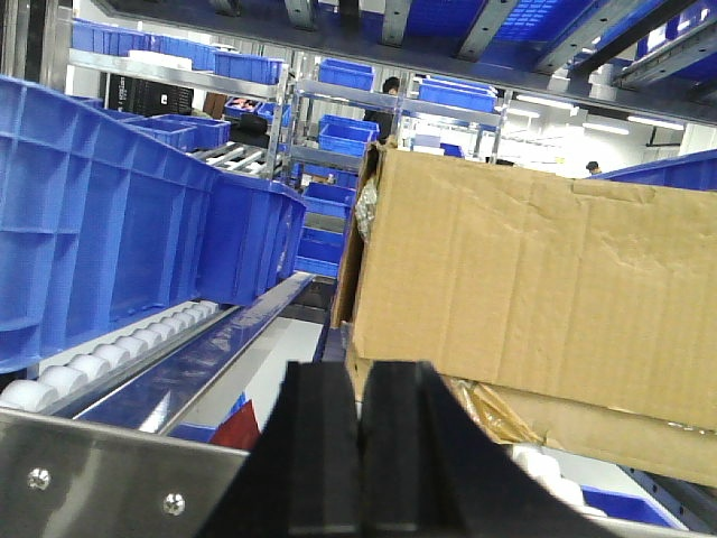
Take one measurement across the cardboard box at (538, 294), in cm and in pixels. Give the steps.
True size: about 19.1 cm
Edges: (523, 412), (555, 176)
Size in the image = sqrt((555 - 523)^2 + (412 - 176)^2) = 238 px
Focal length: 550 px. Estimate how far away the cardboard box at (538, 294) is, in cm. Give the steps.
Distance = focal length * true size / size in the image = 550 * 19.1 / 238 = 44.1 cm
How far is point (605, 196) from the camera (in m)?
0.442
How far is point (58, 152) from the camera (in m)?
0.373
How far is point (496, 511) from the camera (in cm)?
6.8
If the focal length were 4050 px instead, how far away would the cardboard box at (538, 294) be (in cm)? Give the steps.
Distance = focal length * true size / size in the image = 4050 * 19.1 / 238 = 325.0 cm
